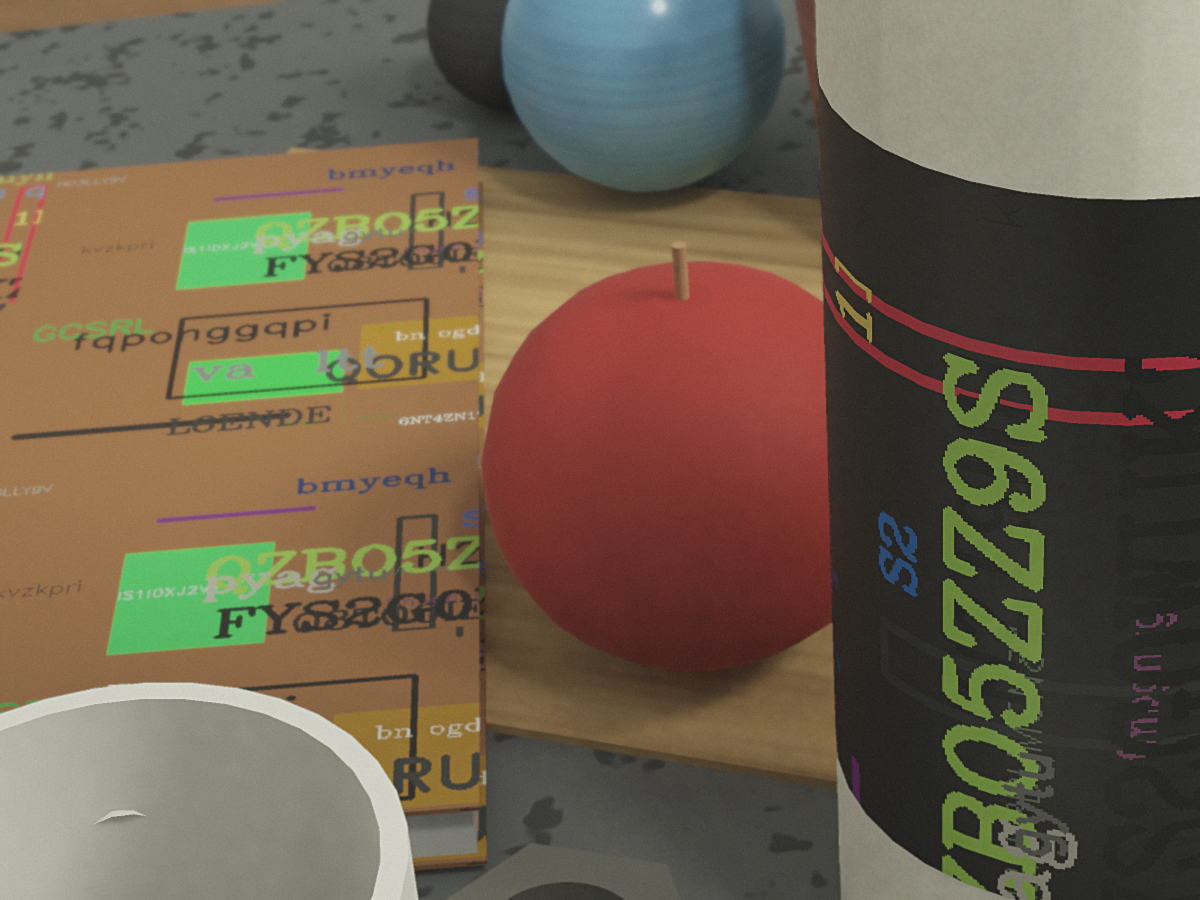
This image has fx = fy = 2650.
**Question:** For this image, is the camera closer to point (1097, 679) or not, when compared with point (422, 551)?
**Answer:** Yes

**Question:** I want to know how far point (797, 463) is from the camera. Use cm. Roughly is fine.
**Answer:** 44 centimetres

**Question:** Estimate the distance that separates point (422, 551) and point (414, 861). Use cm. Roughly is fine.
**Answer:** 7 centimetres

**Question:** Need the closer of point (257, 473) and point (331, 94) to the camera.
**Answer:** Point (257, 473)

